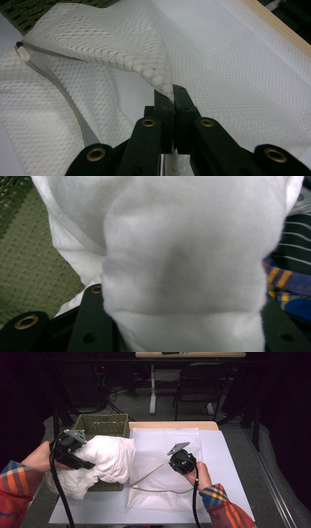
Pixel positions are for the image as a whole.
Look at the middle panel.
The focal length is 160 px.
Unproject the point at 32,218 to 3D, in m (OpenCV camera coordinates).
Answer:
(-0.282, -0.103, 0.359)

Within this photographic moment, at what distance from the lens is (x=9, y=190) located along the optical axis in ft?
1.191

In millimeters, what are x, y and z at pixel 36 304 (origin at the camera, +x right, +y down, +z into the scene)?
(-259, 88, 343)

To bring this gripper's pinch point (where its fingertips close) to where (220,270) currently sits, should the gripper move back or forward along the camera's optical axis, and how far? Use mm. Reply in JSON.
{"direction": "back", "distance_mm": 54}

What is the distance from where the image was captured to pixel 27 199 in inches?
14.29

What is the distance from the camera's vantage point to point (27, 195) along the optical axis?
0.363 meters

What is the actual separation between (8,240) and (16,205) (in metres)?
0.081

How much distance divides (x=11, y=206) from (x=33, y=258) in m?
0.133

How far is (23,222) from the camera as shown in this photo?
35.9cm

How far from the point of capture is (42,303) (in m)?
0.343

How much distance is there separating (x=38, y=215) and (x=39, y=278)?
0.477 ft

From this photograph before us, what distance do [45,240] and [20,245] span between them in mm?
56

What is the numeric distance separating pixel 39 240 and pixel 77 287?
0.453ft

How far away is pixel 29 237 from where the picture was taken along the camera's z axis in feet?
1.168

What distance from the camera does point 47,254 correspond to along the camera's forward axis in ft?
1.154

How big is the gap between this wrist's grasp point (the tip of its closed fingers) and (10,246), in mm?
416

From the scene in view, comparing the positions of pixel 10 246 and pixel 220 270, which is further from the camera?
pixel 10 246

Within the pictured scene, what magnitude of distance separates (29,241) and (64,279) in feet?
0.397

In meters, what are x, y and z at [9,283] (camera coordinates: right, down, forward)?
(-0.322, 0.043, 0.348)

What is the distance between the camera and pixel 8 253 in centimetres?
35.3

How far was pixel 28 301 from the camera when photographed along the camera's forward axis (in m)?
0.344

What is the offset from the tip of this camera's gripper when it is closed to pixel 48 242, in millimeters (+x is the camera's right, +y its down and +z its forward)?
(-251, -56, 241)
